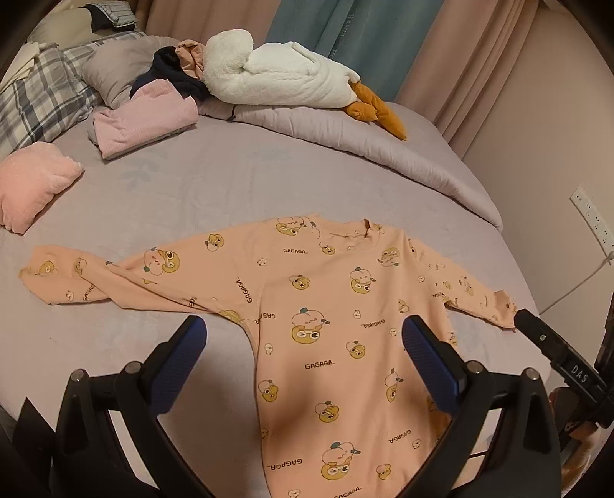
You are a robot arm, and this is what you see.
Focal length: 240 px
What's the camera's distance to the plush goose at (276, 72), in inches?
That's 18.3 in.
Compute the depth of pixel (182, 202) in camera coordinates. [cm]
Pixel (182, 202) sits about 32.1 cm away.
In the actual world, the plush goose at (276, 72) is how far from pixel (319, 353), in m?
Around 0.609 m.
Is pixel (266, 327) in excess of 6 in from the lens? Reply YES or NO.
YES
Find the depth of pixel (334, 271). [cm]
Approximately 32.7 cm.
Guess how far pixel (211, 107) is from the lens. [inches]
Estimated at 20.1 in.
